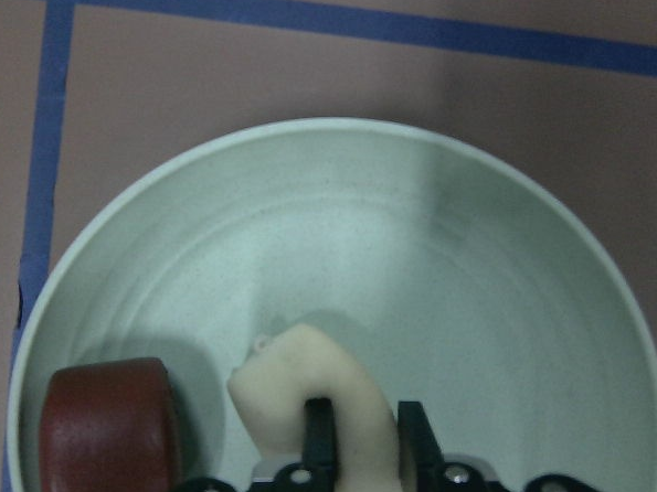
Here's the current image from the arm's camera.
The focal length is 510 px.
Prompt: How far is the spot at [45, 267] from where the picture was taken?
Response: 17.8 cm

Prompt: What's the z-distance of the spot at [579, 210] from the camera?
Response: 17.3 cm

Prompt: Judging from the image, how far is the spot at [4, 450] from the spot at [579, 210]?
Response: 22.0 cm

